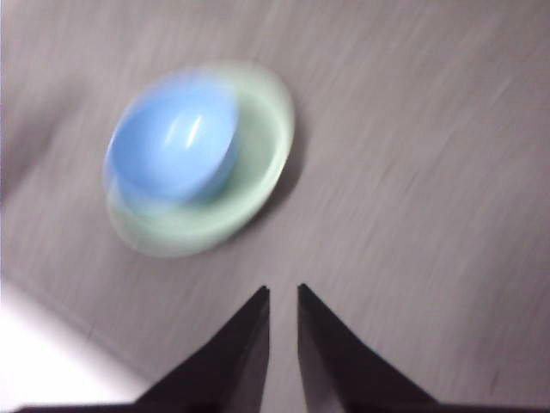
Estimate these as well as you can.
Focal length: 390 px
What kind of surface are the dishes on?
They are on a flat, greyish-brown surface.
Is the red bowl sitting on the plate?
The bowl on the plate is blue, not red.
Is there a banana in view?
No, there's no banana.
What's the distance from my viewpoint to the plate at (x=259, y=163)? Answer in centimeters. Return JSON.
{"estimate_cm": 39.9}
